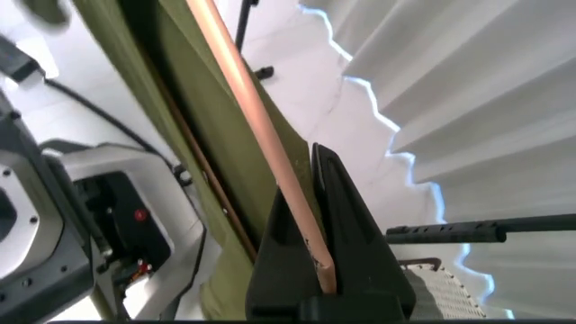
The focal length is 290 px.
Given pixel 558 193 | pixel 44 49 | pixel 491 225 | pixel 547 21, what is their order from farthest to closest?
pixel 44 49 → pixel 558 193 → pixel 547 21 → pixel 491 225

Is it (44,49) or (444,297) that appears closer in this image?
(444,297)

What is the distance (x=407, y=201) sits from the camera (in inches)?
50.00

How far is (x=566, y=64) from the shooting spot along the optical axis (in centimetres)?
72.7

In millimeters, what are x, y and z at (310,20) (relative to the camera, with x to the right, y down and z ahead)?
(118, -683, 1395)

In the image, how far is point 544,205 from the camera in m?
0.92

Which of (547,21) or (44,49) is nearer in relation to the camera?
(547,21)

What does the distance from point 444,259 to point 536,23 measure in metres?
0.92

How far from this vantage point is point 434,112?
3.673 feet

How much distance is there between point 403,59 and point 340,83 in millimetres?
293

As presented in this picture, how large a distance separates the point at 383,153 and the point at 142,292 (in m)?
1.05

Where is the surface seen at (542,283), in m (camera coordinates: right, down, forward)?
(0.907, 0.431, 1.010)

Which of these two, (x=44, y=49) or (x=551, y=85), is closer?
(x=551, y=85)

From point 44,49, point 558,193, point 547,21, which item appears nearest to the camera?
point 547,21

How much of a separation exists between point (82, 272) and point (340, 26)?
4.385 ft

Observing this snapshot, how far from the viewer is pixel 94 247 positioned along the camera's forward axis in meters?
0.35

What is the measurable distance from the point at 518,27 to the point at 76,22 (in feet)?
4.78

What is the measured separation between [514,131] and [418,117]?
14.20 inches

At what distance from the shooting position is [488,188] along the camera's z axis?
1.07 meters

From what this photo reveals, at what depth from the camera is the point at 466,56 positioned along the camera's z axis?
0.93m

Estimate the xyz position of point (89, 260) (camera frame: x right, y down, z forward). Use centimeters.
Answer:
(-22.1, 11.1, 32.5)

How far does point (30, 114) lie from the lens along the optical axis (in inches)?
37.44

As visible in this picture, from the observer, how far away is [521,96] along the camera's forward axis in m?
0.83
